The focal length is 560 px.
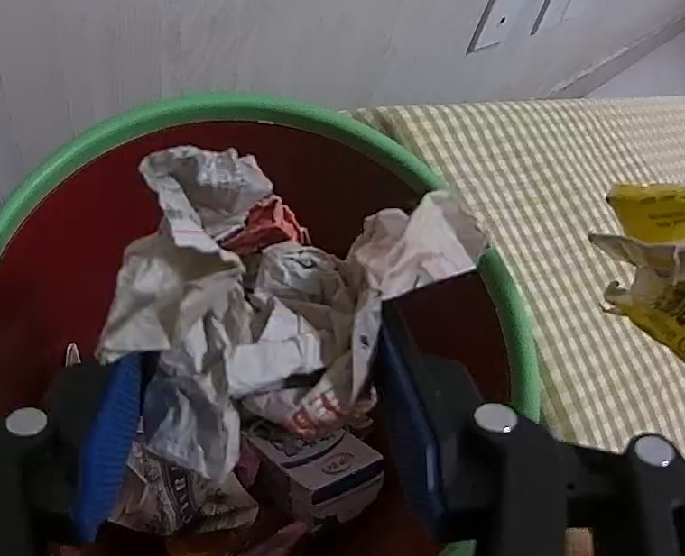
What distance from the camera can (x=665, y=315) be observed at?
13.4 cm

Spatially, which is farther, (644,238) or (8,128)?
(8,128)

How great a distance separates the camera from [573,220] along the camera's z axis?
32.3 centimetres

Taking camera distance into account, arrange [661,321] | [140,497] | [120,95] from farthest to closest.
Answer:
[120,95] → [140,497] → [661,321]

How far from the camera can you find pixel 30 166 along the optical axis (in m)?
0.359

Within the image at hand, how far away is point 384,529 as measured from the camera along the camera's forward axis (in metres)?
0.290

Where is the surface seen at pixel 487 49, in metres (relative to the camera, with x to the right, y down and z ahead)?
(0.210, -0.308, 0.707)

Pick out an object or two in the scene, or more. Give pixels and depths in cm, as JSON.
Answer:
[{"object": "crumpled newspaper wad", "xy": [204, 293], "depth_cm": 9.8}]

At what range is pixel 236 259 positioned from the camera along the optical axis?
0.340 ft

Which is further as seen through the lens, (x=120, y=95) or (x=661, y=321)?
(x=120, y=95)

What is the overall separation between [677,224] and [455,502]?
0.117 meters

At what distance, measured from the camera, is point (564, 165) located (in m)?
0.347

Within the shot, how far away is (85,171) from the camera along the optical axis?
0.236 metres

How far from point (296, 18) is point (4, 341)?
34.2 centimetres

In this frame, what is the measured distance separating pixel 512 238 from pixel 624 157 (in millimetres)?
153

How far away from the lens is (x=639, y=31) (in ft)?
4.099

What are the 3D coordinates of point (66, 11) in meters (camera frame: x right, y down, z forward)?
(-0.167, -0.160, 0.280)

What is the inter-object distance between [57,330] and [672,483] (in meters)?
0.295
